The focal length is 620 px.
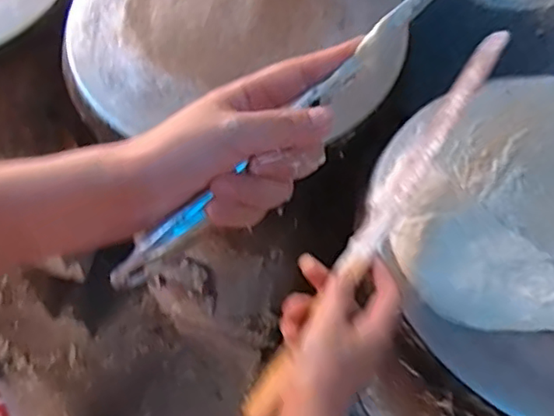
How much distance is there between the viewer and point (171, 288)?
107.2 cm

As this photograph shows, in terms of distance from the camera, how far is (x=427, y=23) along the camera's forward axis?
0.898 m

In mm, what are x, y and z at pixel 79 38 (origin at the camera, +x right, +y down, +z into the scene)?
(-225, -193, 679)

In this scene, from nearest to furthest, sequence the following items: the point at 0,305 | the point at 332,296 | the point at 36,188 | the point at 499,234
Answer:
the point at 36,188 → the point at 332,296 → the point at 499,234 → the point at 0,305

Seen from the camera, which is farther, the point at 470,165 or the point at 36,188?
the point at 470,165

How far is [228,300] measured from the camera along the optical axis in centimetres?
100.5

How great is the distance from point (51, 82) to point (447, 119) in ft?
1.508

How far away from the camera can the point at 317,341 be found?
0.465 m

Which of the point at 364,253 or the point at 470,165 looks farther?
the point at 470,165

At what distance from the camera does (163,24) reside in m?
0.684

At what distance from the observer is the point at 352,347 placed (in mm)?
460

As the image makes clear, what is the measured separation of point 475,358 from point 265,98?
1.017 feet

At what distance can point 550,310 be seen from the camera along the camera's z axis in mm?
544

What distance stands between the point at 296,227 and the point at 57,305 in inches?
27.03

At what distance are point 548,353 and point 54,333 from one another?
3.808 feet

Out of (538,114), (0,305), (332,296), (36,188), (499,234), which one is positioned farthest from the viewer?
(0,305)

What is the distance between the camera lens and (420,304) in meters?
0.550

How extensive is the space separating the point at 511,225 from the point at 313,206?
0.734 feet

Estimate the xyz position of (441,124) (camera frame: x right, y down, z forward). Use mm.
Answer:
(149, -77, 595)

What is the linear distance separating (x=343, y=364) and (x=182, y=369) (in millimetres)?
1016

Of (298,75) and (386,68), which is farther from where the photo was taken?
(386,68)

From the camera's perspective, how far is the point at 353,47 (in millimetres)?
350

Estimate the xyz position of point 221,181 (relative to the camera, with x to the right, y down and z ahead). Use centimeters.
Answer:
(-3.0, -1.4, 32.6)
